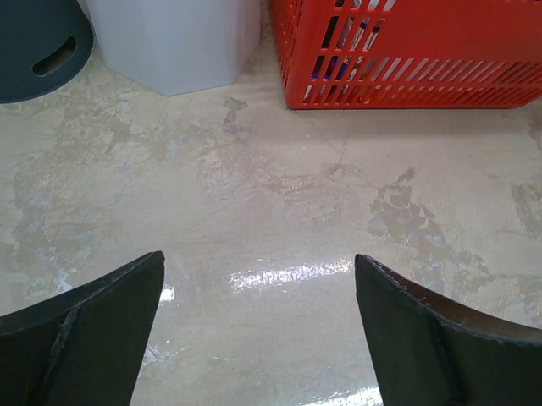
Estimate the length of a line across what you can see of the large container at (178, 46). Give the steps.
Real size ≈ 19.1 cm
Edges: (99, 47), (255, 47)
Apparent size = 255 − 99 = 156 px
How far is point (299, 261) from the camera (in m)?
0.37
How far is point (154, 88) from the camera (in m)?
0.41
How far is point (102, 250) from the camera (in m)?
0.34
